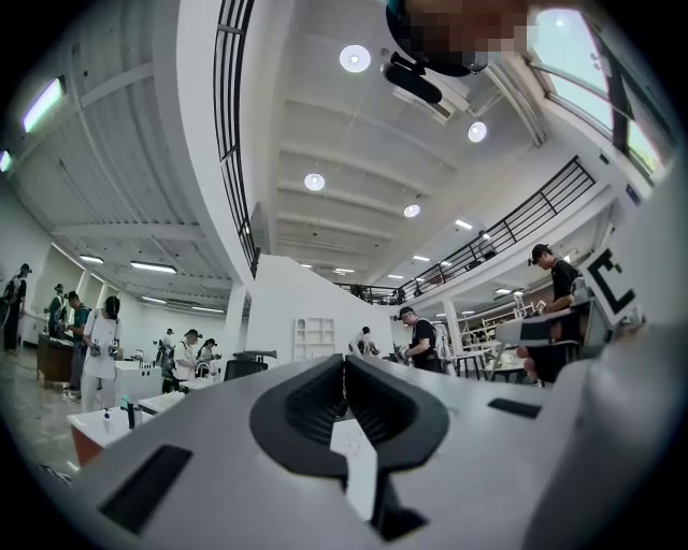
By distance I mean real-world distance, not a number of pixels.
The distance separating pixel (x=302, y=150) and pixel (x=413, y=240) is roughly 6.1 m.
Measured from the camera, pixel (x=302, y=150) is 4.3 m away.
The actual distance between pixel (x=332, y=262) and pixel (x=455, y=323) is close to 7.6 m.
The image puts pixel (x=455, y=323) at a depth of 4.5 m.
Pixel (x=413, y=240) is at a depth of 7.4 m.
